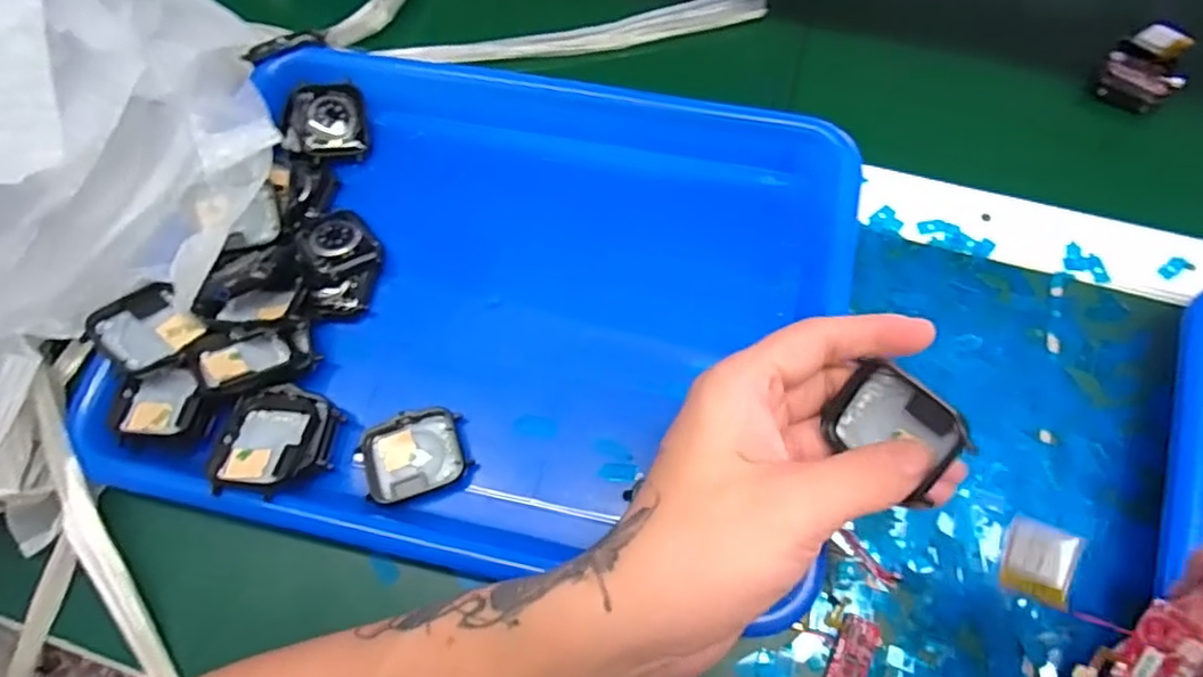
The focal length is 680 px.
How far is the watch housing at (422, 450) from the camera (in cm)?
30.9
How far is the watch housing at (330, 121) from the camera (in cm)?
37.7
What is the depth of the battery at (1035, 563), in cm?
21.2
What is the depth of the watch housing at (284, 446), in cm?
30.3
